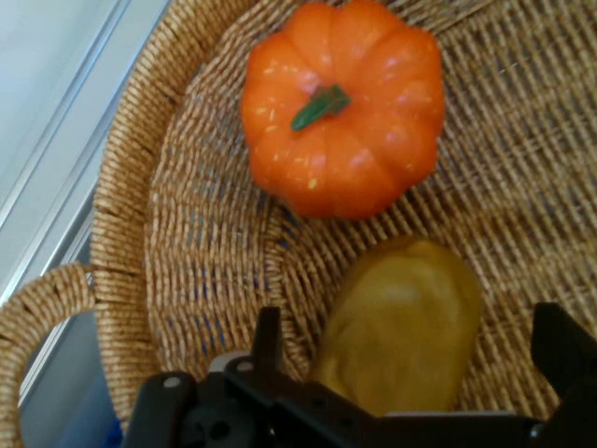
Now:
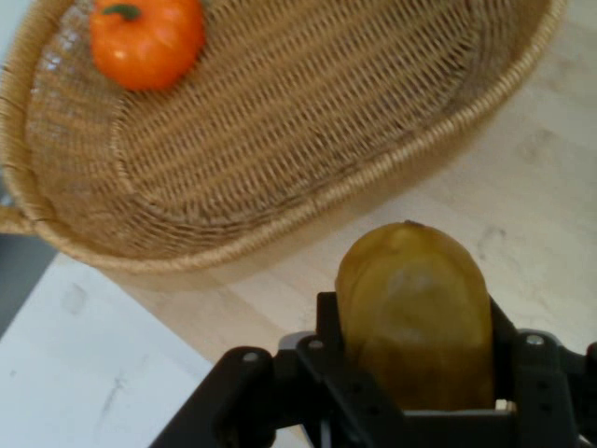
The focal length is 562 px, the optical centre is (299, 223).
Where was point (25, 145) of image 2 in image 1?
[147, 335]
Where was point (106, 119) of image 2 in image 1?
[259, 242]
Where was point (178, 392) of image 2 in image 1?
out of view
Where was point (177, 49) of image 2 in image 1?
[414, 164]
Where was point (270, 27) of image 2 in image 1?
[560, 93]
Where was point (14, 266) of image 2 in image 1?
out of view
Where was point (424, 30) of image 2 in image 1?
out of view
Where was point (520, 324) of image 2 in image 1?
out of view
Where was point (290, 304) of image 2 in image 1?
out of view
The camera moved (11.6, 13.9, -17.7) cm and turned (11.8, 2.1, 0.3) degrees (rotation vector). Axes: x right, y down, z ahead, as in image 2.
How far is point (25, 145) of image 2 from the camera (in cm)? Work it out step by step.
Match in image 1: (147, 335)
Lens distortion: small
Without the rotation = (147, 335) rotated by (-11.8, -2.1, -0.3) degrees = (115, 465)
Disparity in y = 465 - 145 = 320 px
Pixels from centre = 465 - 223 = 242 px
Depth = (focal length · move down - pixels from centre · move ahead) / disparity = (562 · 13.9 - 242 · (-17.7)) / 320 = (7811.8 - (-4283.4)) / 320 = 12095.2 / 320 = 37.8 cm
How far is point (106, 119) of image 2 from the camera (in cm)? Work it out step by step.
Match in image 1: (259, 242)
Lens distortion: small
Without the rotation = (259, 242) rotated by (-11.8, -2.1, -0.3) degrees = (237, 361)
Disparity in y = 361 - 119 = 242 px
Pixels from centre = 361 - 223 = 138 px
Depth = (focal length · move down - pixels from centre · move ahead) / disparity = (562 · 13.9 - 138 · (-17.7)) / 242 = (7811.8 - (-2442.6)) / 242 = 10254.4 / 242 = 42.4 cm
